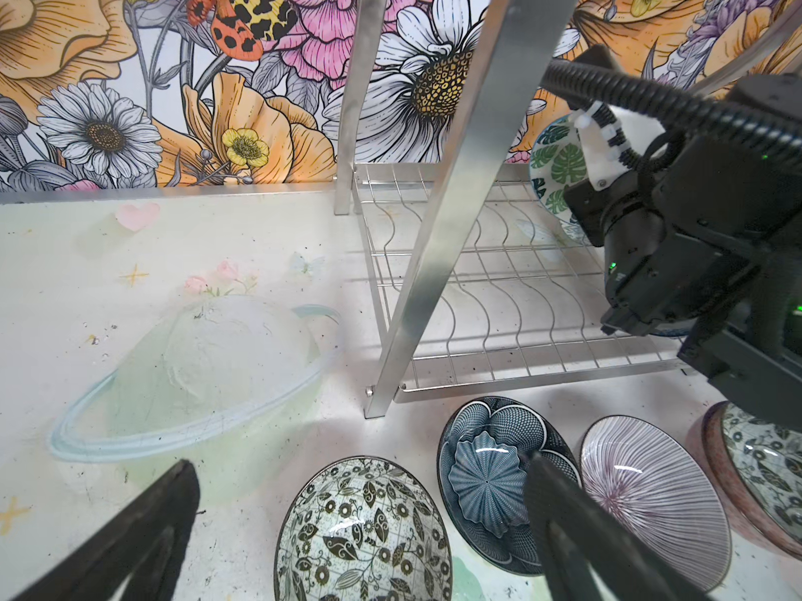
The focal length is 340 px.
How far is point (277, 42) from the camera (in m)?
0.383
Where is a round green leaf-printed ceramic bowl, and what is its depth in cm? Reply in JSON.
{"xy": [364, 543], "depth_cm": 27.0}
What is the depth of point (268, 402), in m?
0.328
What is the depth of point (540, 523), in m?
0.090
